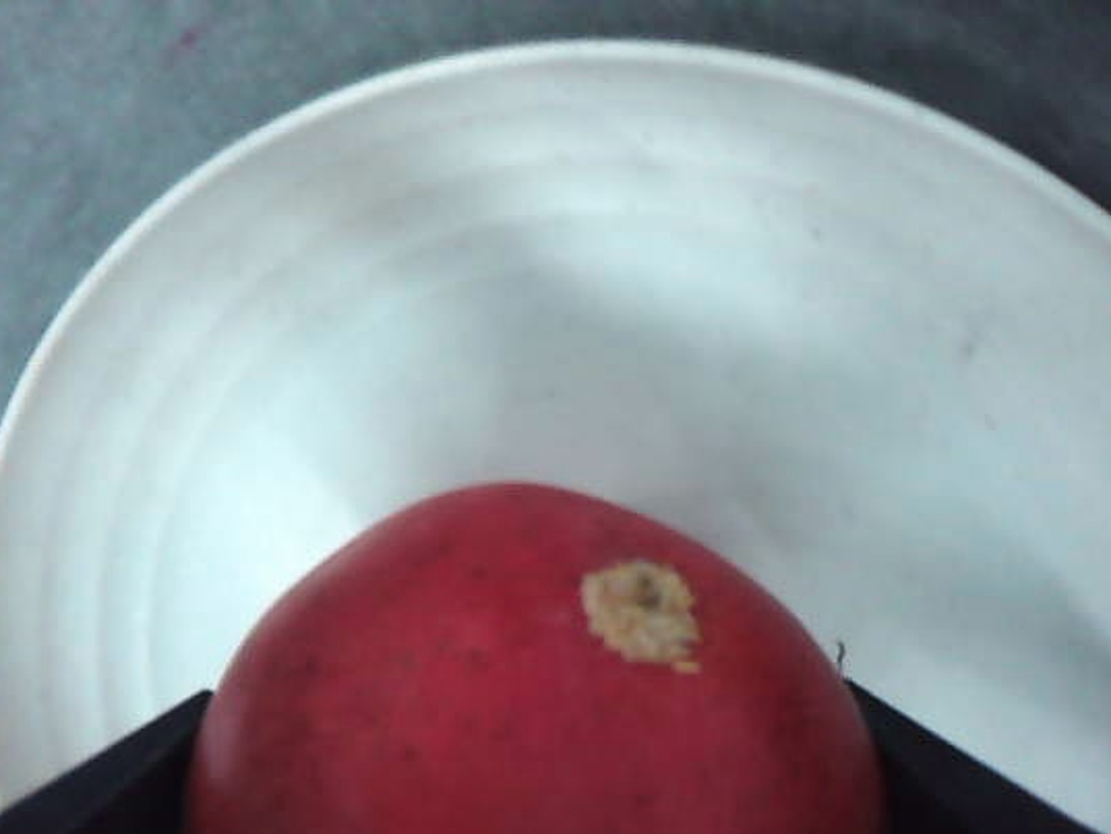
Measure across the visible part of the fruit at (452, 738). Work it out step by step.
Real size: about 6.3 cm
Edges: (199, 738), (867, 738)
Size in pixels = 867 - 199 = 668 px
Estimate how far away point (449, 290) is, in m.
0.136
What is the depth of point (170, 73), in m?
0.146
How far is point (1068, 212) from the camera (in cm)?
10.4
